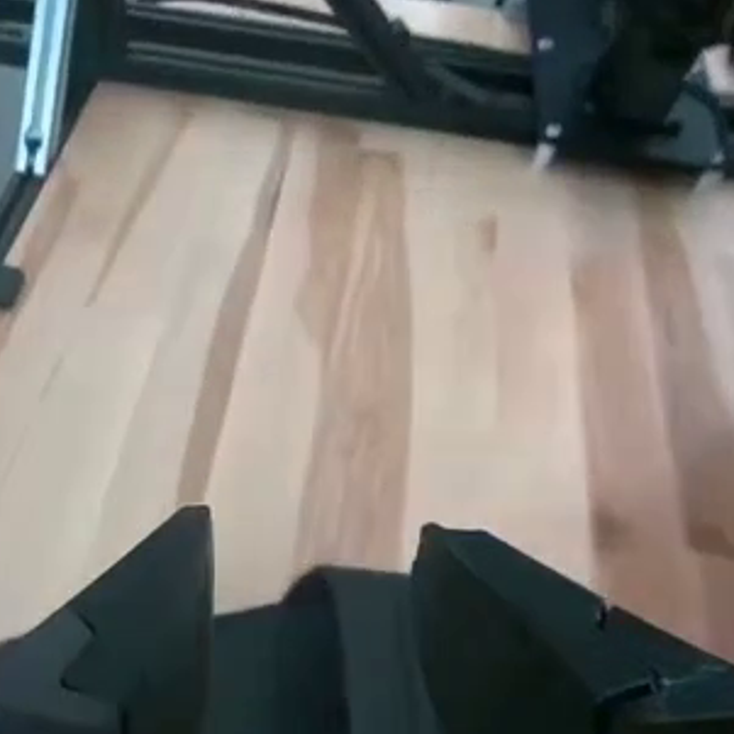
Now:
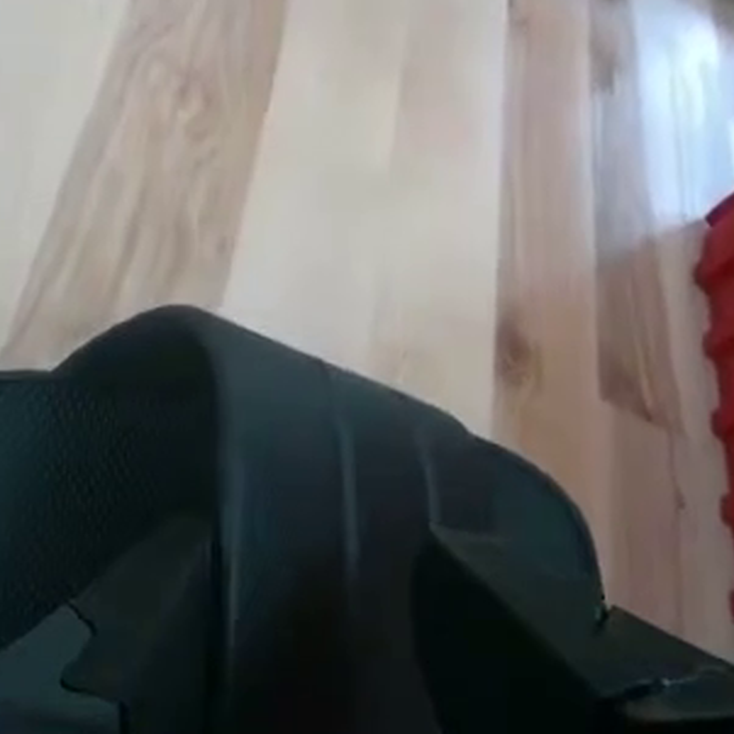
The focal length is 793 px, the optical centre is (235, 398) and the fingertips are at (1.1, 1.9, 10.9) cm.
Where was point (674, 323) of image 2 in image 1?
out of view
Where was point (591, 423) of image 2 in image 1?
[681, 569]
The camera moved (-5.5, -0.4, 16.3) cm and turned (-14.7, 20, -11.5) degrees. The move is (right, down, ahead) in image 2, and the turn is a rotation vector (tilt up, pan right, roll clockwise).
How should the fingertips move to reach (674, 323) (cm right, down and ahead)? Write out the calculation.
Match in image 1: out of view, so can't triangulate
Depth ≈ 28.5 cm
Right of the camera = (x − centre x) × depth / focal length = (674 − 235) × 28.5 / 793 = 15.8 cm
Down from the camera = (y − centre y) × depth / focal length = (323 − 398) × 28.5 / 793 = -2.7 cm
From the fingertips = (right, down, depth) − fingertips = (15.8, -2.7, 28.5) − (1.1, 1.9, 10.9) = (14.7, -4.6, 17.6) cm
If I closed now, would that point be between the fingertips? no
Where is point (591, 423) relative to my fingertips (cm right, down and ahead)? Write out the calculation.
Match in image 1: (681, 569)
Lens distortion: small
Corrected for the turn = (681, 569) rotated by (14.7, -20, 11.5) degrees = (342, 403)
Parallax in x = 342 − 591 = -249 px
Pixels from centre = 342 − 235 = 107 px
Depth = (focal length × move right − pixels from centre × move ahead) / parallax = (793 × (-5.5) − 107 × 16.3) / (-249) = (-4361.5 − 1744.1) / (-249) = -6105.6 / (-249) = 24.5 cm
Right of the camera = (x − centre x) × depth / focal length = (591 − 235) × 24.5 / 793 = 11.0 cm
Down from the camera = (y − centre y) × depth / focal length = (423 − 398) × 24.5 / 793 = 0.8 cm
From the fingertips = (right, down, depth) − fingertips = (11.0, 0.8, 24.5) − (1.1, 1.9, 10.9) = (9.9, -1.1, 13.6) cm
If I closed now, would that point be between the fingertips? no
